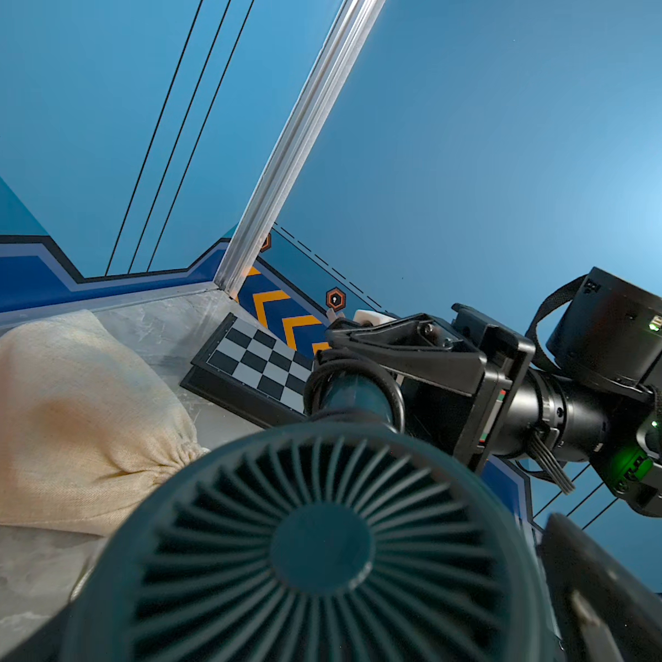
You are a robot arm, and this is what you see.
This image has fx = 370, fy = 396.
fingertips to the beige pouch at column 37, row 423 under 15 centimeters? Yes or no?

No.

